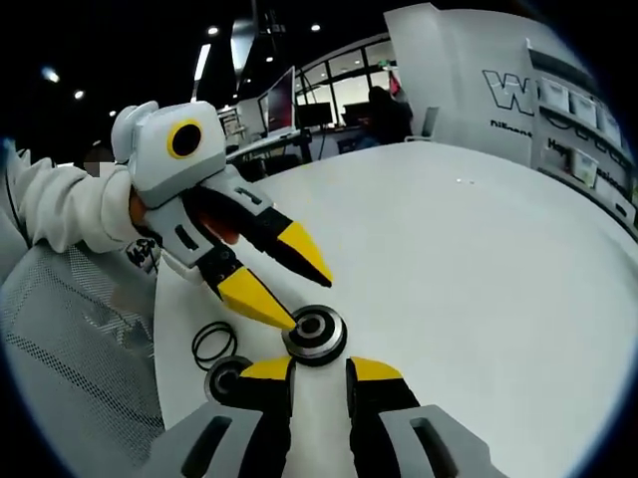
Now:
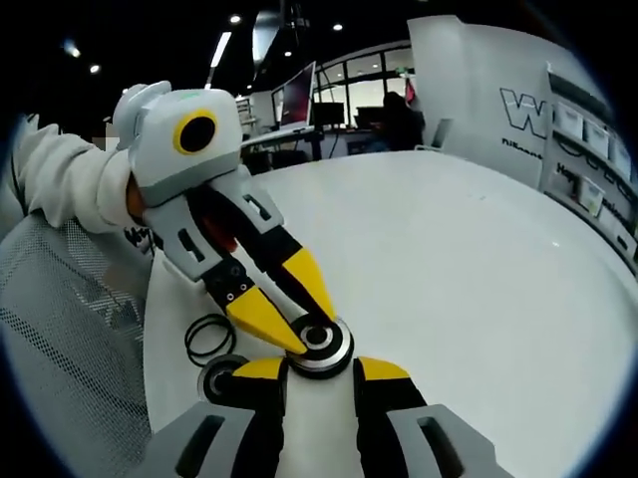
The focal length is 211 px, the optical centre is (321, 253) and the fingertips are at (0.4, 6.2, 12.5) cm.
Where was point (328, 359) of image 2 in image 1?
[322, 346]
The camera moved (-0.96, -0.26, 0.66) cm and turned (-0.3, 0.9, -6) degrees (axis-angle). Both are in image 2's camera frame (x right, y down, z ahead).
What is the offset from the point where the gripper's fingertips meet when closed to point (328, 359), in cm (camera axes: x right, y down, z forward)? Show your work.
Match in image 1: (322, 346)
Lens distortion: small
Without the rotation = (322, 346) rotated by (0.3, -0.9, 6) degrees = (309, 344)
Disparity in x = 309 − 328 = -19 px
Pixels from centre = 309 − 321 = -12 px
Depth = (focal length × move right − pixels from centre × move ahead) ÷ disparity = (211 × (-0.96) − (-12) × 0.66) ÷ (-19) = (-202.56 − (-7.92)) ÷ (-19) = -194.64 ÷ (-19) = 10.2 cm
Right of the camera ≈ 0.4 cm
Down from the camera ≈ 5.6 cm
Offset = (right, down, depth) − fingertips = (0.4, 5.6, 10.2) − (0.4, 6.2, 12.5) = (0.0, -0.6, -2.3) cm
Between the fingers? yes
